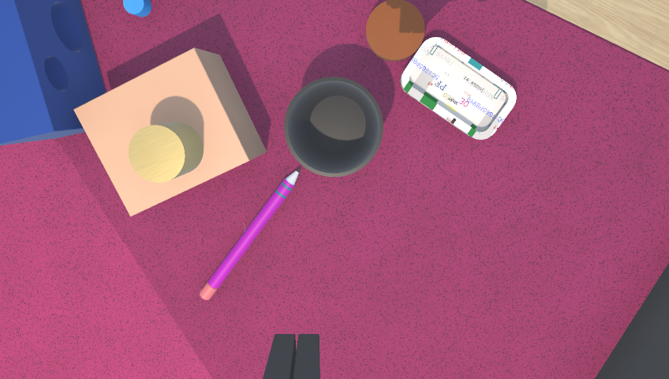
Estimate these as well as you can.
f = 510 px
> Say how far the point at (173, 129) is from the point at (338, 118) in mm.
134 mm
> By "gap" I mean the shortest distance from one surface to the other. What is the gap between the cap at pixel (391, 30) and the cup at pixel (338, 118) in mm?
32 mm
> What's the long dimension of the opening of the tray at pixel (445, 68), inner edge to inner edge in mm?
73 mm
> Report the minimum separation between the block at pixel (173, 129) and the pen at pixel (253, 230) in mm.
26 mm
